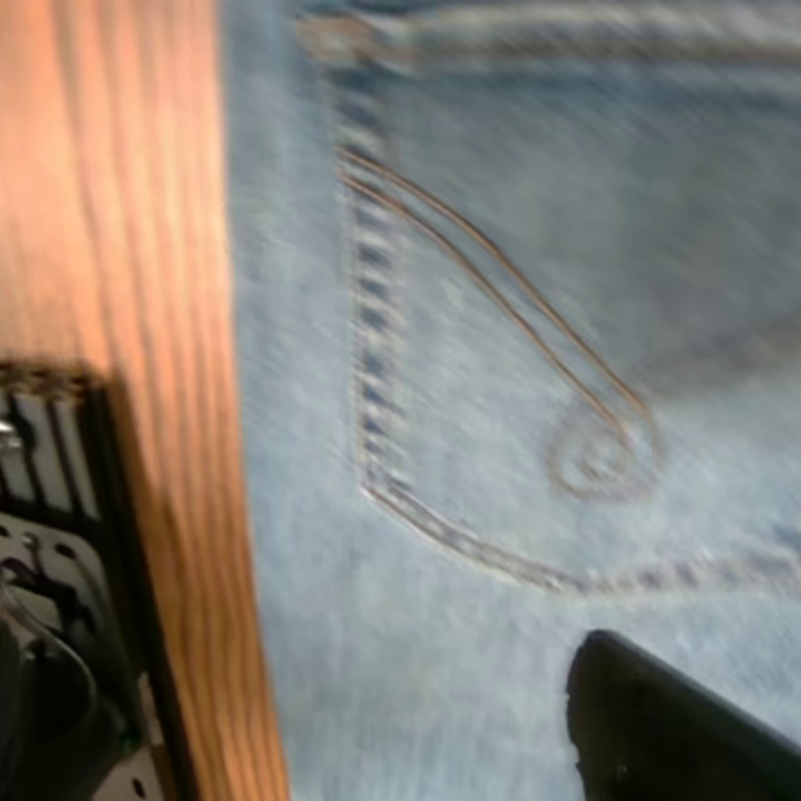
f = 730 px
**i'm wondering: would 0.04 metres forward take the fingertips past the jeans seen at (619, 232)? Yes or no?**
no

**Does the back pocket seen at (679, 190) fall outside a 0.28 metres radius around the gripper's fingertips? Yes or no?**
no

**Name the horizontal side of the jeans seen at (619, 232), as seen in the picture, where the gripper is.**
left

